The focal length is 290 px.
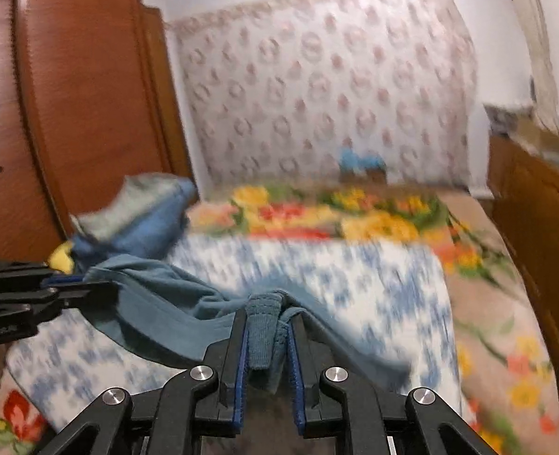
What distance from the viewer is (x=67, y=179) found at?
0.87m

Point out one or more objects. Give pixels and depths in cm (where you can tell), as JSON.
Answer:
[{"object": "wardrobe", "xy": [40, 121], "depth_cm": 72.0}, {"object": "pants", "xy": [180, 308]}]

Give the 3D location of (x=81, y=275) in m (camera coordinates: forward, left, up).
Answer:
(0.172, 0.144, -0.033)

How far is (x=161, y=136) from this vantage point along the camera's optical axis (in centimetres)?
138.7

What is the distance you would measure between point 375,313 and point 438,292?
0.342 feet

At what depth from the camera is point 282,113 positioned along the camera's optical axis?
208.1 centimetres

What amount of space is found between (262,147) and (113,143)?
4.393ft

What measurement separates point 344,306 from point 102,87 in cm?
127.9

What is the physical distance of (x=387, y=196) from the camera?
4.433ft

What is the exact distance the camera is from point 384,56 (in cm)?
166.8

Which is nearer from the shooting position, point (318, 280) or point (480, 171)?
point (318, 280)

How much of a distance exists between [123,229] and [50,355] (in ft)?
0.87

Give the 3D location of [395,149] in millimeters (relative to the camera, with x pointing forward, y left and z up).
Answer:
(1949, -857, 576)

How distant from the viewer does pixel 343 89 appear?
6.156 feet

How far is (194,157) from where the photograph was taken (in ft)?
8.01

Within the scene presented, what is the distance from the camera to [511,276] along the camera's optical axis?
70.1cm

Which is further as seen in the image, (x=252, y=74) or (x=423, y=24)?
(x=252, y=74)
